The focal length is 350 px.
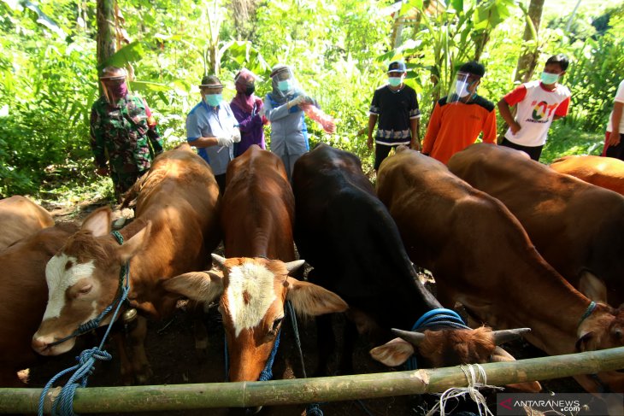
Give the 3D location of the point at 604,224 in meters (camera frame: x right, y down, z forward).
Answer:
(2.87, 0.16, 3.39)

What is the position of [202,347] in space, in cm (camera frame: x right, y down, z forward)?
(-118, 150, 372)

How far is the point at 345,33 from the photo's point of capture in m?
12.7

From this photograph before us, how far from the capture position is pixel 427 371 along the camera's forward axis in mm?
1785

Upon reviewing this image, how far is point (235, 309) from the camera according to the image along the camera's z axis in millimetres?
2273

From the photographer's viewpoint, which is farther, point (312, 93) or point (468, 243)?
point (312, 93)

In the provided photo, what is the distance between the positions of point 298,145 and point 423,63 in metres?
5.36

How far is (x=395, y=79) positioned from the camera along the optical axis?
557cm

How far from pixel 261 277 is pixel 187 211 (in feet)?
5.44

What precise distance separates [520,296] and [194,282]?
9.01 ft

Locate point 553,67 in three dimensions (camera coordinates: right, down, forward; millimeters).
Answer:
(3416, -1983, 4891)

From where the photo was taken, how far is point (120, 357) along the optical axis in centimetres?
350

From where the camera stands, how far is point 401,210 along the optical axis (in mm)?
4117

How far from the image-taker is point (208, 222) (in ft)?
12.9

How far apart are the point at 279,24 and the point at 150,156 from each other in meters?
6.72

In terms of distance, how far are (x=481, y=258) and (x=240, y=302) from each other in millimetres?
2268

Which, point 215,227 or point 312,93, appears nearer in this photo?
point 215,227

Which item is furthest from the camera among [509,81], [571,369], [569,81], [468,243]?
[569,81]

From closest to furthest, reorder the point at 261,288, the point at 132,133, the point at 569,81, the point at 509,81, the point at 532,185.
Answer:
the point at 261,288 → the point at 532,185 → the point at 132,133 → the point at 509,81 → the point at 569,81

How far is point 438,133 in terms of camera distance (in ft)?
18.6

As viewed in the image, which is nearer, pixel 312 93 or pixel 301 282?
pixel 301 282

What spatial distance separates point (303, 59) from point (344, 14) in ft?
13.8

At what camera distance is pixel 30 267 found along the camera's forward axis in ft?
9.07
